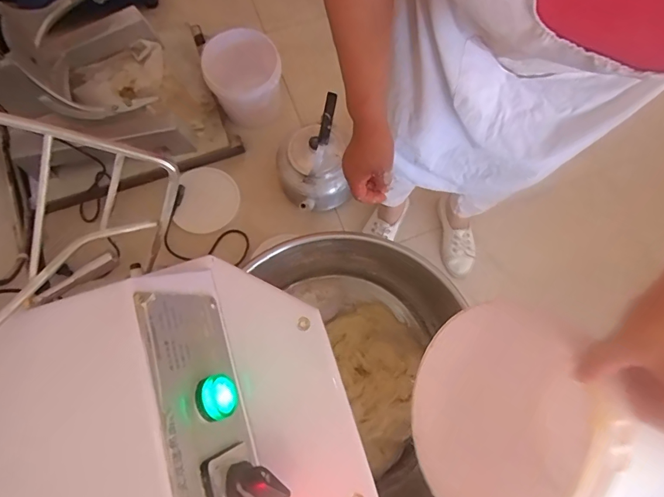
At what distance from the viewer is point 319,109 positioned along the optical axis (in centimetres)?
111.1

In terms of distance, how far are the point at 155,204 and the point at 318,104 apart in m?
0.507

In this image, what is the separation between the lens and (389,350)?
0.770 meters

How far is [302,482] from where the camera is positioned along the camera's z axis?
32.3 cm

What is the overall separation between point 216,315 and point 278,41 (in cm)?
98.8

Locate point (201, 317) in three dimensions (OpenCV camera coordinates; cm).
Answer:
(-9.9, 5.2, 31.7)

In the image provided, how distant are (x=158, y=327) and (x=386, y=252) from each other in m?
0.497

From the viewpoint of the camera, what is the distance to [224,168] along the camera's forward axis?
3.578ft

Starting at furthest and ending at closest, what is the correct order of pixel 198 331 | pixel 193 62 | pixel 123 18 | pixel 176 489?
pixel 193 62 → pixel 123 18 → pixel 198 331 → pixel 176 489

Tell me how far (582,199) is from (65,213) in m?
1.314

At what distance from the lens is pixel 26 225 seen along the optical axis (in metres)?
0.965

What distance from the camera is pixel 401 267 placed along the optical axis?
28.62 inches

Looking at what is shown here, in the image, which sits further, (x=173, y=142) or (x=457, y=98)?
(x=173, y=142)

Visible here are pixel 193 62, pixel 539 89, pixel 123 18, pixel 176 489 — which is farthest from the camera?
pixel 193 62

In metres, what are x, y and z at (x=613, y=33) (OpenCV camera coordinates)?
(0.168, -0.128, 0.242)

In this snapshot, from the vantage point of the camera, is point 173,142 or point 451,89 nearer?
point 451,89

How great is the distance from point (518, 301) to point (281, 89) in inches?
33.32

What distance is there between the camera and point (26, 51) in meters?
0.768

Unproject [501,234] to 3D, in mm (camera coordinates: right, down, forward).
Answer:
(473, -39, 1147)

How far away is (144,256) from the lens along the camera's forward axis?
41.82 inches

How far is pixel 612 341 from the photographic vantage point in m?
0.294

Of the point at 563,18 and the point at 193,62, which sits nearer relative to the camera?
the point at 563,18

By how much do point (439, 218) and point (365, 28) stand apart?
0.735m
